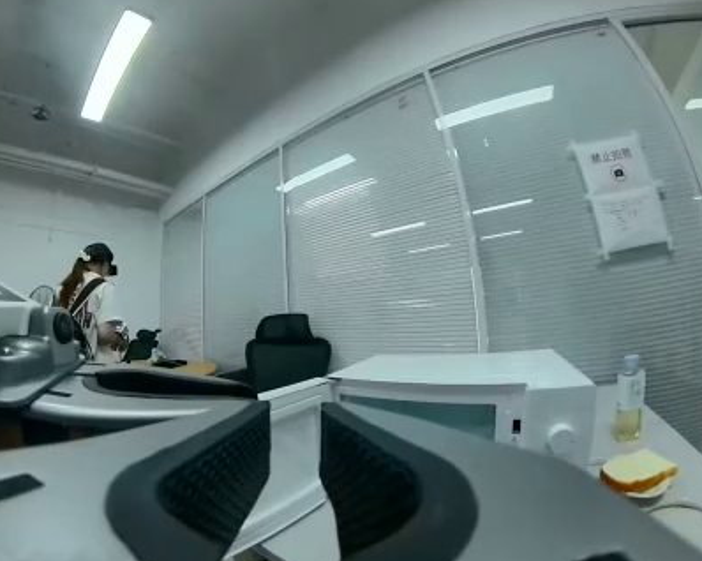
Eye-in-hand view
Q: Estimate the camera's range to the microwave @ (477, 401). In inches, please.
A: Around 14.8 inches.
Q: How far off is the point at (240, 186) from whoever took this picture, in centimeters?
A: I'd estimate 192.4 centimeters.
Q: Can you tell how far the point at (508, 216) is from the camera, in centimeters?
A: About 103.1 centimeters.
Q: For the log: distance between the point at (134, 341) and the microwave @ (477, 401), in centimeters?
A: It comes to 307.0 centimeters.
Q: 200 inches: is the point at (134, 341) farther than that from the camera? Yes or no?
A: no
